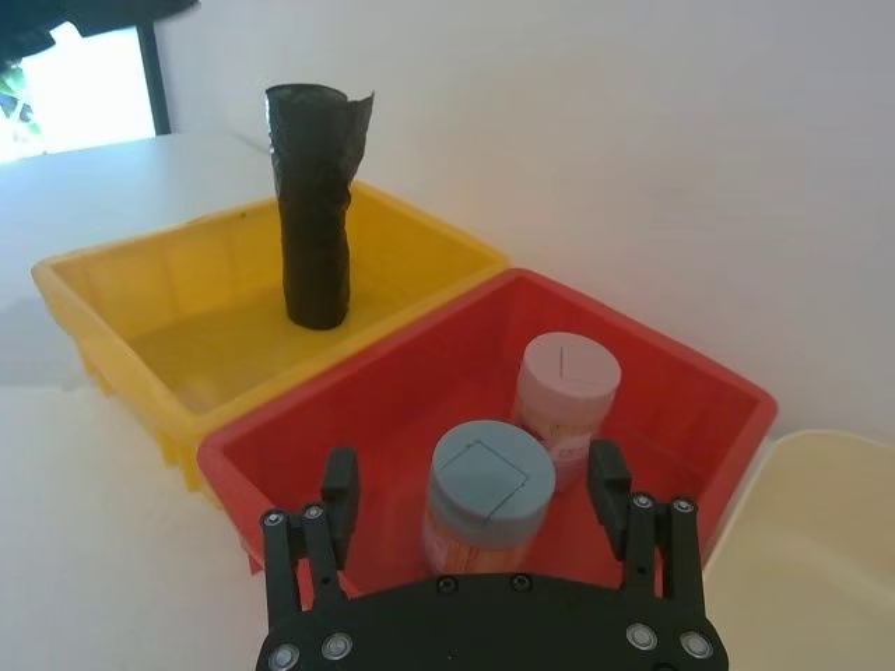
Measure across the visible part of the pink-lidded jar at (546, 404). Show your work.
Actual size ≈ 4.5 cm
Edges: (516, 393), (600, 424)
Size in the image = √((600 - 516)² + (424 - 393)²) = 90 px
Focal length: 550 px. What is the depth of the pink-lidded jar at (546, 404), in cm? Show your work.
Depth = focal length × actual size / size in the image = 550 × 4.5 / 90 = 27.5 cm
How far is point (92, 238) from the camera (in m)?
0.47
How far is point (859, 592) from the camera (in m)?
0.28
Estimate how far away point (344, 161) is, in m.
0.33
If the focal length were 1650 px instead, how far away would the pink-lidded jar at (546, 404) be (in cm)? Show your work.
Depth = focal length × actual size / size in the image = 1650 × 4.5 / 90 = 82.5 cm
